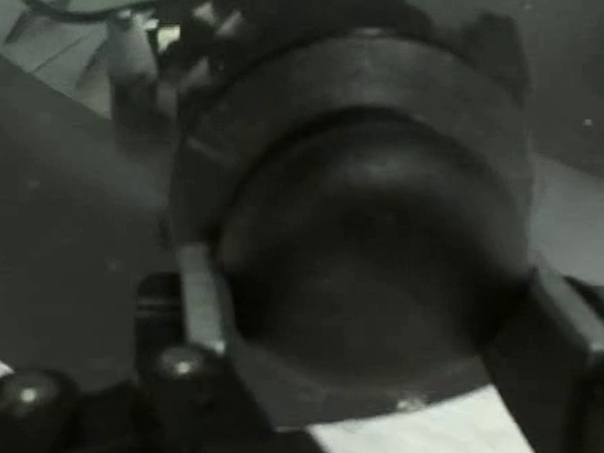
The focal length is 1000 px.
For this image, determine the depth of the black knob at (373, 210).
5.4 in.

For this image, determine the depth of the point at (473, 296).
5.7 in.

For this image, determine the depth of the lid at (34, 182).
7.2 in.

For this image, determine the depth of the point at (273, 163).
5.5 in.

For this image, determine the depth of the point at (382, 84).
5.7 in.

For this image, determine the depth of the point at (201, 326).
5.5 in.

